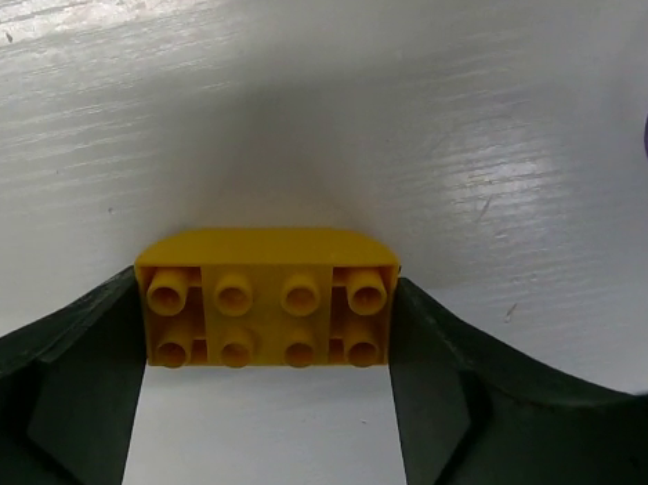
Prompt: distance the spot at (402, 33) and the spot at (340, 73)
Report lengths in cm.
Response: 1.7 cm

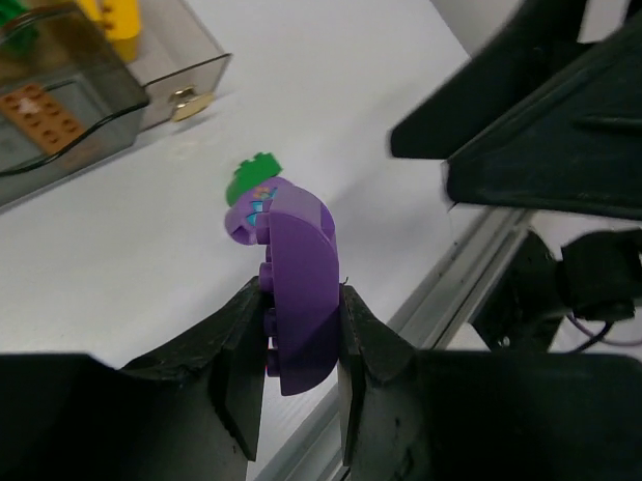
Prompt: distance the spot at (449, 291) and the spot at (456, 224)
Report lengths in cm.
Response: 8.6 cm

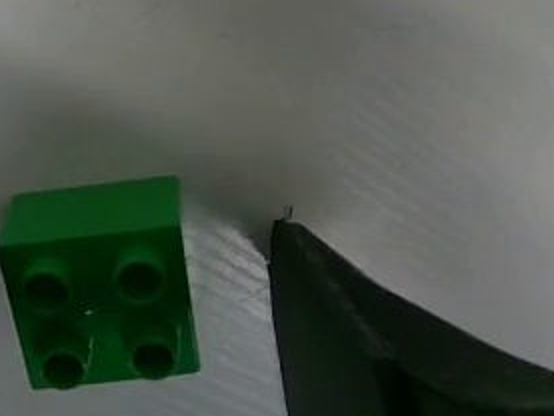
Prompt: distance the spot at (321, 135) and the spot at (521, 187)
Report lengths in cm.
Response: 4.1 cm

